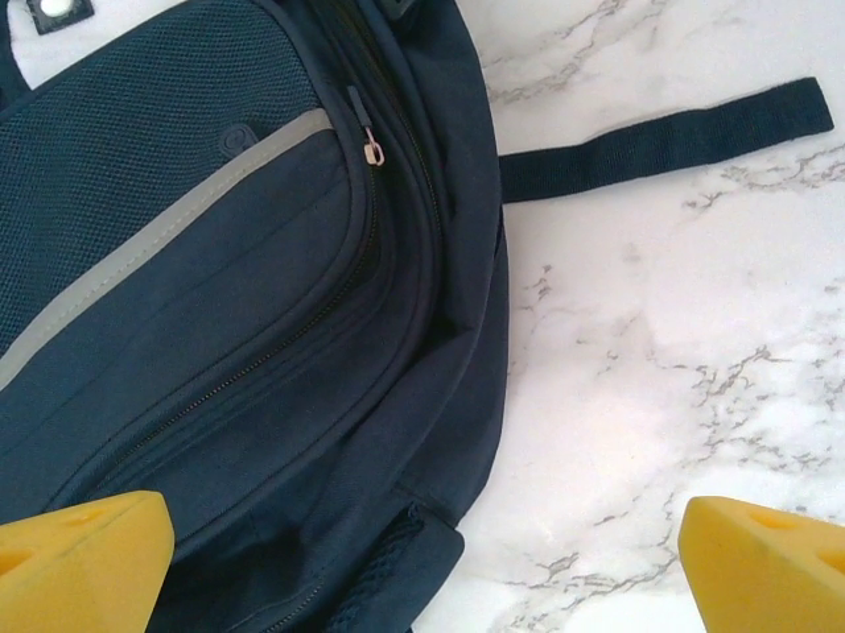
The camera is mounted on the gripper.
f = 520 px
How far are the fingers' ends from the bag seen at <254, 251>?
[1] 6.9 in
[2] 4.2 in
2
Is the target, the black strap seen at <696, 137>, left or right of where the fingers are?
[1] right
[2] left
1
tcp to the black strap seen at <696, 137> along the approach axis, how far
[1] 20.3 in
[2] 11.6 in
[3] 35.5 in
[4] 6.7 in
4
